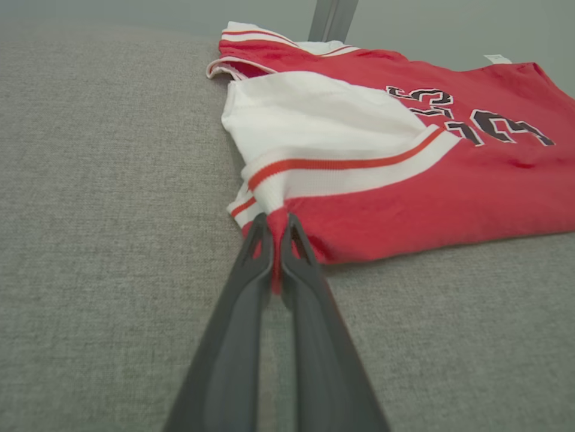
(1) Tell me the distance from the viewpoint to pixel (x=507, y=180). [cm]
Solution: 19.0 centimetres
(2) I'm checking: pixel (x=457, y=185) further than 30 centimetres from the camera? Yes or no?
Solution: no
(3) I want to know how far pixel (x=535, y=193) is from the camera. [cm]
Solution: 18.9 centimetres
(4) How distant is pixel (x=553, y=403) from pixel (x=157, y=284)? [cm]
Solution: 17.1 centimetres
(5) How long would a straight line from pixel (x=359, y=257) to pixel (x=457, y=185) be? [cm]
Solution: 8.4 centimetres
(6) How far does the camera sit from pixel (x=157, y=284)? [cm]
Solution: 11.5 centimetres
